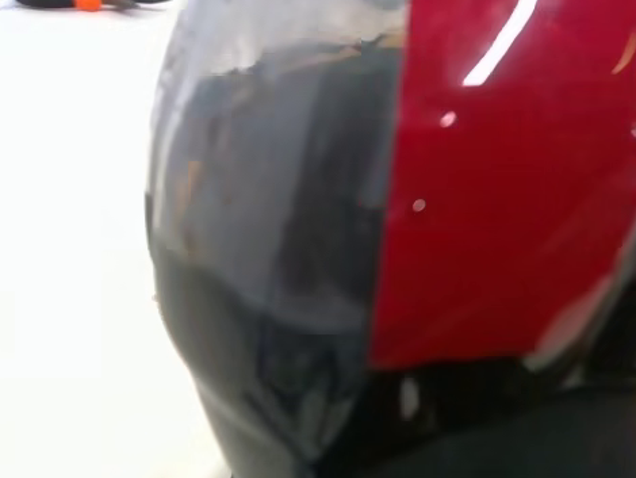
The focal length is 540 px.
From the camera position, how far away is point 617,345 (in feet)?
0.316

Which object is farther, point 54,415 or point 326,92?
point 54,415

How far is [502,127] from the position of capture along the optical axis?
7.6cm

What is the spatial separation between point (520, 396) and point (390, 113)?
0.045 m

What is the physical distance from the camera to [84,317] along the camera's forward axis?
17.8cm

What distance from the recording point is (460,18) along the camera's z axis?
0.084 meters

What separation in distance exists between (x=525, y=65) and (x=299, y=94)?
0.038m

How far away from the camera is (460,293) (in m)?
0.068

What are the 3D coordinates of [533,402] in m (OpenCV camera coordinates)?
(0.029, 0.022, 0.068)

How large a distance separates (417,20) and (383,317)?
4.8 centimetres

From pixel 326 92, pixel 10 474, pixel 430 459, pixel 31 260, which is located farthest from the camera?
pixel 31 260

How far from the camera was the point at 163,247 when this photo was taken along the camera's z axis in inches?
4.32

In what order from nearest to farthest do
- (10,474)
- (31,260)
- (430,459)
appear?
1. (430,459)
2. (10,474)
3. (31,260)

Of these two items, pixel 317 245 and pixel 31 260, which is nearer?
pixel 317 245

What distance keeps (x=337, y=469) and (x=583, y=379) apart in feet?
0.139

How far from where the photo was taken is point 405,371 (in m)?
0.069

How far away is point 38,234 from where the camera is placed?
220 millimetres

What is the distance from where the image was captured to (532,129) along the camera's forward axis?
76 mm

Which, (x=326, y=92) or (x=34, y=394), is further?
(x=34, y=394)

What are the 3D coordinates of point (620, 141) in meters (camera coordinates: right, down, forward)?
(0.061, -0.020, 0.103)

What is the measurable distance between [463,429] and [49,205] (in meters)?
0.223

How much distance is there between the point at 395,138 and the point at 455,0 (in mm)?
26

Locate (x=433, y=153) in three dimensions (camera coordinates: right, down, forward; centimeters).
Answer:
(1.7, -1.3, 7.8)
